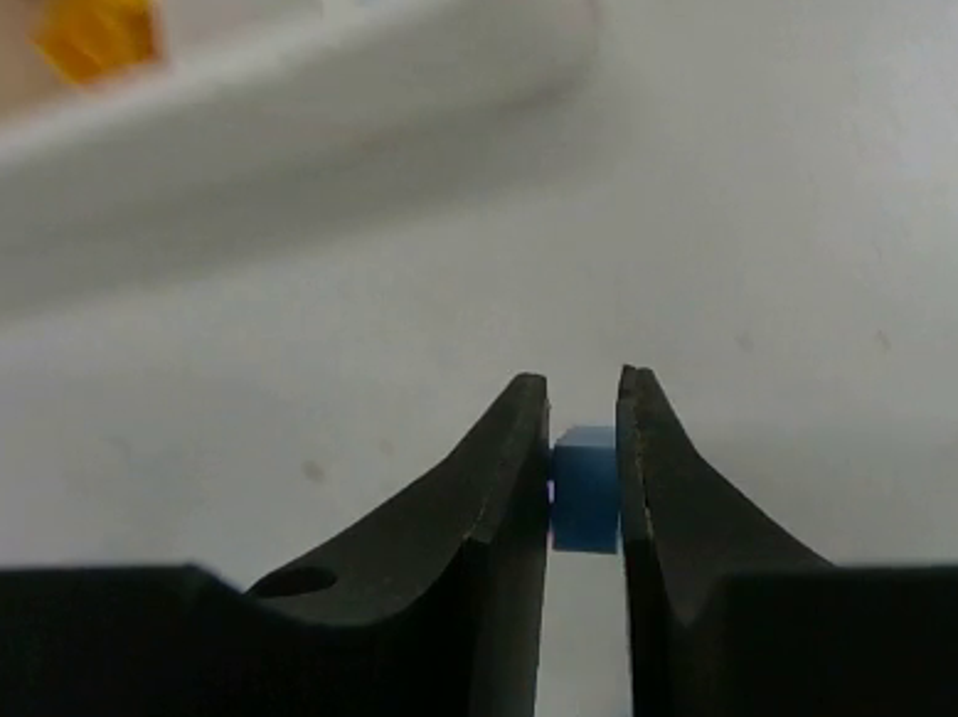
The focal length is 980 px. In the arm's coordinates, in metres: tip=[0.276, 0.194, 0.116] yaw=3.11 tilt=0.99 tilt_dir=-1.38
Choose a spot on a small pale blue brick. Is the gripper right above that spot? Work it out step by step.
Small pale blue brick: pixel (584, 489)
Spot straight below the gripper: (725, 376)
Offset right in the picture ~ 0.004 m
Offset up in the picture ~ -0.013 m
Picture right, in the arm's axes = (cos(yaw), sin(yaw)) = (cos(3.11), sin(3.11)) = (-1.000, 0.032)
Picture up, in the arm's axes = (-sin(yaw), cos(yaw)) = (-0.032, -1.000)
Move = offset right * picture right + offset up * picture up = 0.004 * (-1.000, 0.032) + (-0.013) * (-0.032, -1.000) = (-0.004, 0.013) m
Target = tip + move = (0.276, 0.194) + (-0.004, 0.013) = (0.272, 0.207) m
Distance to move = sqrt((-0.004)**2 + 0.013**2) = 0.014 m
Lined up (within 0.02 m)? 0.014 < 0.02, so yes
